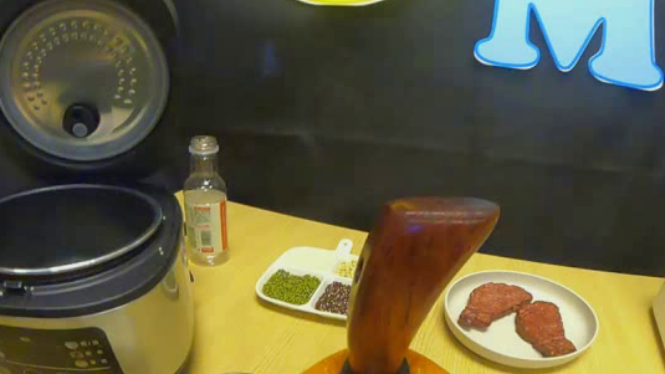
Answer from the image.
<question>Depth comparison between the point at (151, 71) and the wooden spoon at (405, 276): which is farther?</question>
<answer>point at (151, 71)</answer>
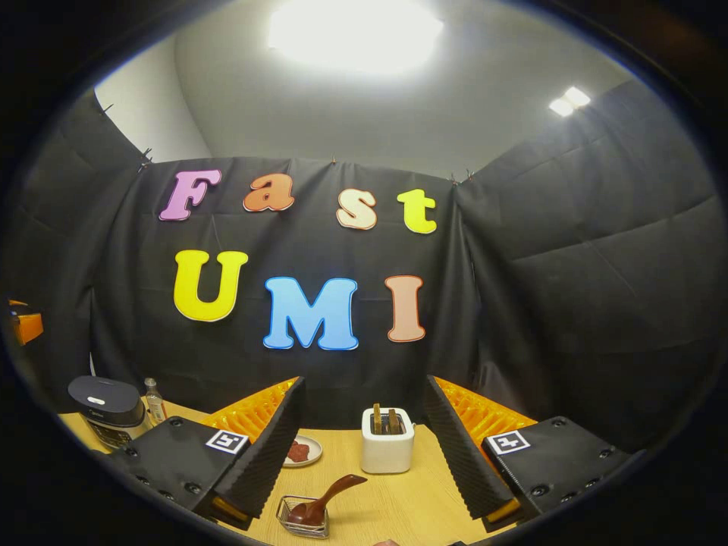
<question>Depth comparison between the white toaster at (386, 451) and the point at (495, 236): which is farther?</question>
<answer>point at (495, 236)</answer>
